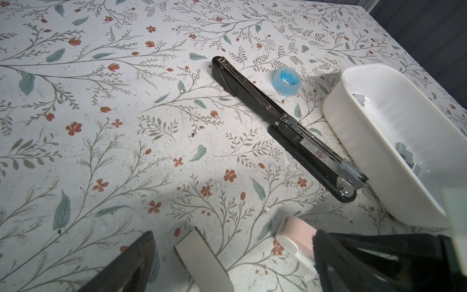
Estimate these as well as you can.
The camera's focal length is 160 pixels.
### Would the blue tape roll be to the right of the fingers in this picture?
yep

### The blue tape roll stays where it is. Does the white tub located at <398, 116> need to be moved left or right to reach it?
left

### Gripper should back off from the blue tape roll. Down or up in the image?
down

